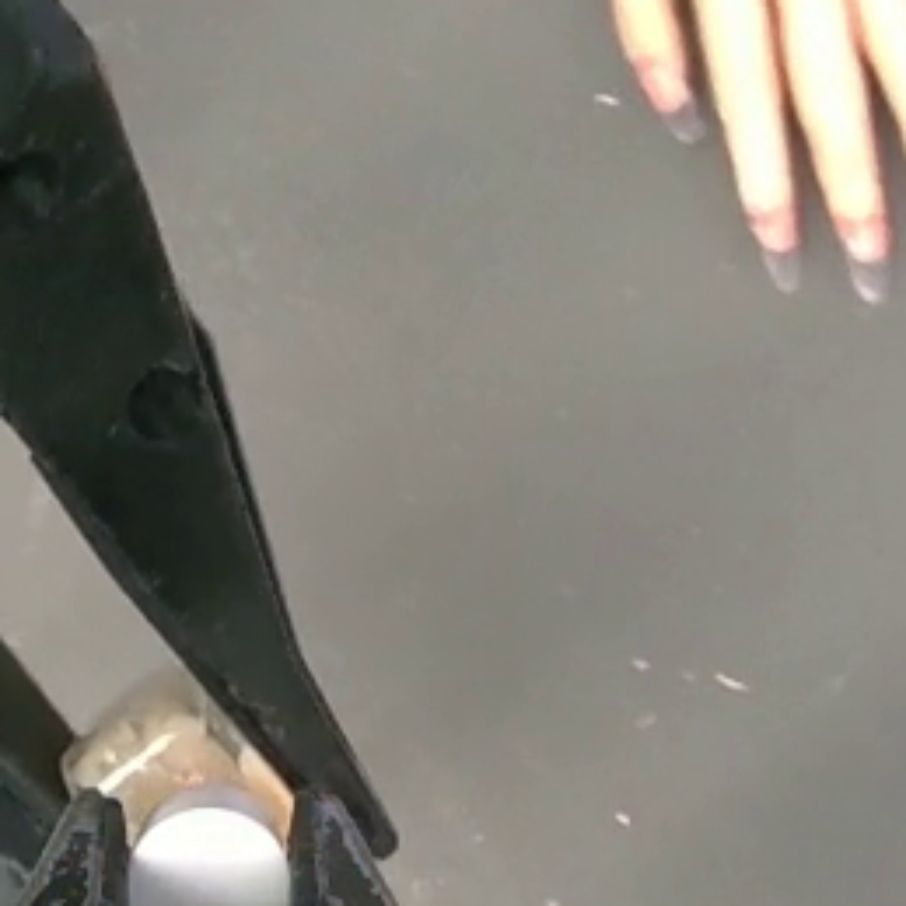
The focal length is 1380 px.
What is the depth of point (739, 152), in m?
0.38
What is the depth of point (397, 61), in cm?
42.6
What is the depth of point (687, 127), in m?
0.40
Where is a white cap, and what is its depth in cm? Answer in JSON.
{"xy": [208, 876], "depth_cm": 12.1}
